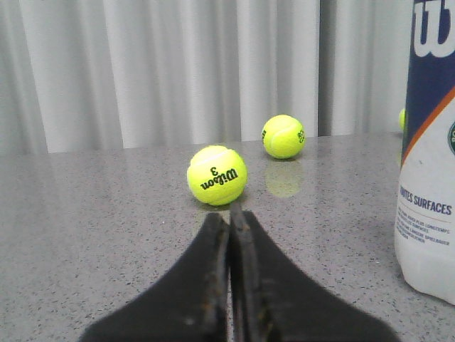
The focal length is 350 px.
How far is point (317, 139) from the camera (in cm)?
65.7
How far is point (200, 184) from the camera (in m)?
0.38
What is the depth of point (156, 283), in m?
0.07
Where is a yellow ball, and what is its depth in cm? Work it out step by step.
Location: (217, 172)
Endpoints: (189, 165), (244, 186)
Size in pixels = √((244 - 189)² + (186 - 165)²) = 59 px
True size ≈ 6.5 cm
Distance from the camera = focal length · true size / size in pixels = 350 · 6.5 / 59 = 38.6 cm
